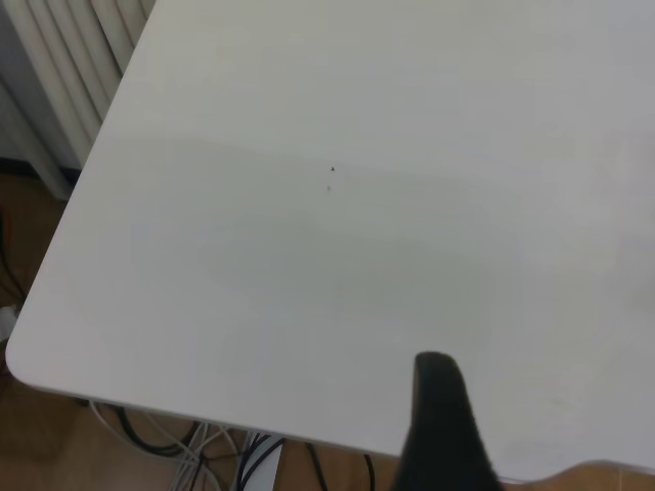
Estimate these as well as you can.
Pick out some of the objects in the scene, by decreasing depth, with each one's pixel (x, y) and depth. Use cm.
- black cable: [166, 450], 139.3 cm
- white radiator: [79, 51], 88.9 cm

